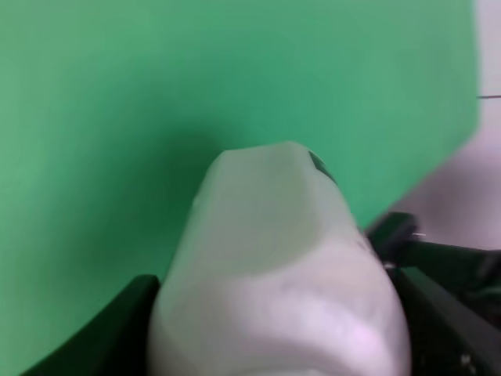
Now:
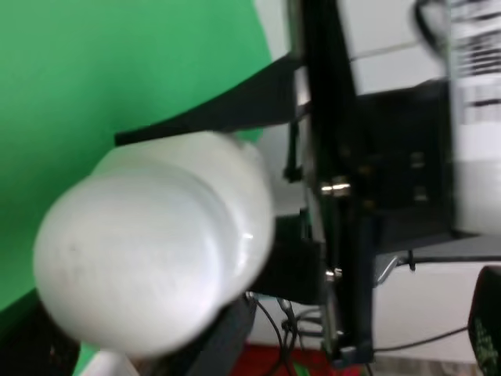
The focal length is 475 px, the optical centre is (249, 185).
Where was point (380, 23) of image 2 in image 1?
out of view
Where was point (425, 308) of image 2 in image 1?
out of view
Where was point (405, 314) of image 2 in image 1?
out of view
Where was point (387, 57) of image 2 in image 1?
out of view
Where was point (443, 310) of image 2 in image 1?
out of view
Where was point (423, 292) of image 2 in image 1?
out of view
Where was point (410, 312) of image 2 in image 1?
out of view
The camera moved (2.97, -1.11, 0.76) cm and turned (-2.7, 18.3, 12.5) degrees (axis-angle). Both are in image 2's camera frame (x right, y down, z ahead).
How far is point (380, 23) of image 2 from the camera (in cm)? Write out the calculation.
Same point in image 1: out of view, so can't triangulate
Estimated depth ≈ 65.4 cm
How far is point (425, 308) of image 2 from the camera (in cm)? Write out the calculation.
Same point in image 1: out of view, so can't triangulate
Estimated depth ≈ 116.8 cm
